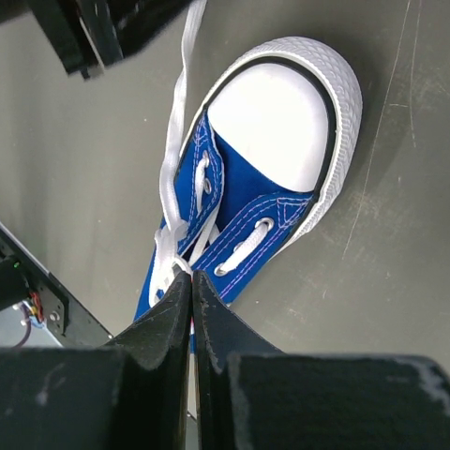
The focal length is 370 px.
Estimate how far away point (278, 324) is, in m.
0.263
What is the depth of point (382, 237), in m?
0.194
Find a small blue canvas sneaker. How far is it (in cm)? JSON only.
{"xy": [256, 172], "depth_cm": 18.0}
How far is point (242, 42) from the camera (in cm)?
20.5
